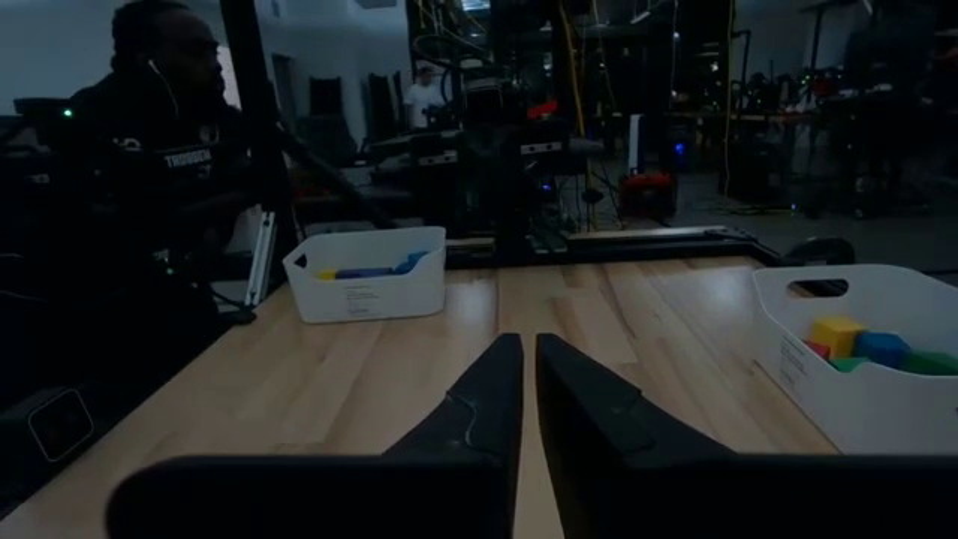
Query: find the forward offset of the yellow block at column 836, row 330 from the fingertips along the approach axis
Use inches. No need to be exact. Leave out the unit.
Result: 11
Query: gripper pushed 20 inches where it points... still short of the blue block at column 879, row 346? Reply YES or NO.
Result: NO
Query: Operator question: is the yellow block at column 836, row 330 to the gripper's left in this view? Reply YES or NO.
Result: NO
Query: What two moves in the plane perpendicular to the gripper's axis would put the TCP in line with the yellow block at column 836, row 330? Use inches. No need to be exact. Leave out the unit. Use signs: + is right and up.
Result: (12, -6)
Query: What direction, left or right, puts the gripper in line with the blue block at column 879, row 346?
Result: right
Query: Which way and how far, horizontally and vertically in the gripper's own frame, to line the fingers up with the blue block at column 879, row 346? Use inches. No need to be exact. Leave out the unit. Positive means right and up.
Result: (13, -6)
